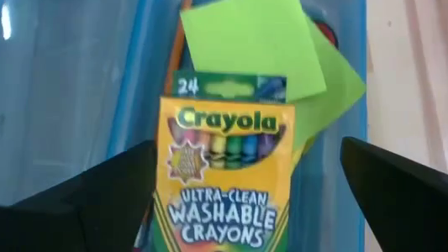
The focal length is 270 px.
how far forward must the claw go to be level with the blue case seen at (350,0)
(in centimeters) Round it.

It's 9 centimeters.

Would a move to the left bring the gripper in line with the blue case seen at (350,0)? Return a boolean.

false

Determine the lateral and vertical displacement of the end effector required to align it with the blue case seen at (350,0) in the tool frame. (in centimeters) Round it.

It's 7 centimeters to the right and 6 centimeters up in the gripper's frame.

